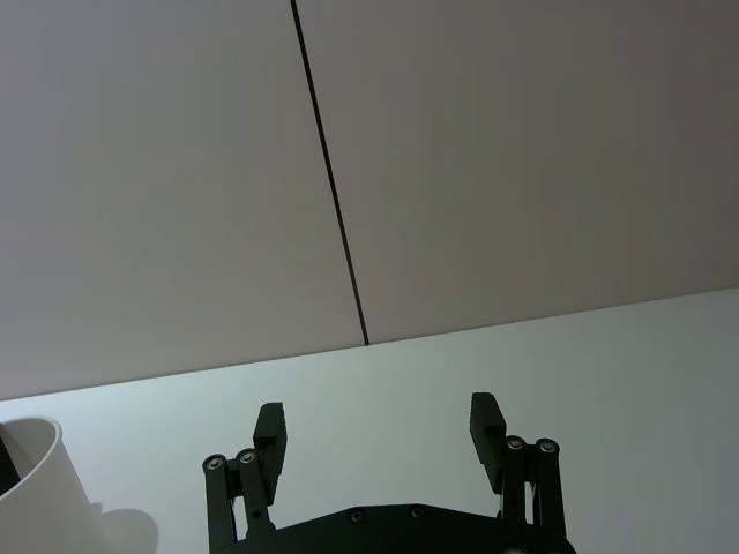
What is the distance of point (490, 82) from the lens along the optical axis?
38.1 centimetres

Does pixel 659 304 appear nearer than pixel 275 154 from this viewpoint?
No

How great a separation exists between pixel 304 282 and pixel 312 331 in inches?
2.47

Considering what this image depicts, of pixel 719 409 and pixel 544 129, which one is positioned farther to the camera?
pixel 544 129

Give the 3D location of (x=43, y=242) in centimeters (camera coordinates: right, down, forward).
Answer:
(-32.5, -3.5, 45.3)

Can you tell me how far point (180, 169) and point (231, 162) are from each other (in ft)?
0.161

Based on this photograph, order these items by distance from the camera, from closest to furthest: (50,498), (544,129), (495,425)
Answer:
(495,425)
(50,498)
(544,129)

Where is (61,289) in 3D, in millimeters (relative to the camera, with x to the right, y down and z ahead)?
(-321, 12, 474)

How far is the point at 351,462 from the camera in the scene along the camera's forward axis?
0.368 metres

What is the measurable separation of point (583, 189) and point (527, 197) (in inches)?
2.11

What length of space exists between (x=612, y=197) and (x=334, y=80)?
28.4 cm

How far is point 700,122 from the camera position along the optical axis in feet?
1.307

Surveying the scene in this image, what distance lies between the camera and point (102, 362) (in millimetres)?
518

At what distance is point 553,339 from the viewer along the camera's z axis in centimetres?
46.0

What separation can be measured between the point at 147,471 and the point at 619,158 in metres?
0.518

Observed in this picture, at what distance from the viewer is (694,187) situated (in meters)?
0.430

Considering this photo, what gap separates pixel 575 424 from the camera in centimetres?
35.4

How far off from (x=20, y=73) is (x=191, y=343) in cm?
29.4

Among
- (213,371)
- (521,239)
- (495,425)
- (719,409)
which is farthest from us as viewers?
(213,371)

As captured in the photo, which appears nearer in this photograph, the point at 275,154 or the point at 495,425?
the point at 495,425

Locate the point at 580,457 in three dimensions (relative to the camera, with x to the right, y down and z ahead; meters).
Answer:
(0.153, 0.130, 0.324)

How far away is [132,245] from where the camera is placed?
455mm

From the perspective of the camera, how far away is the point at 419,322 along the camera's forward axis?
1.655 feet
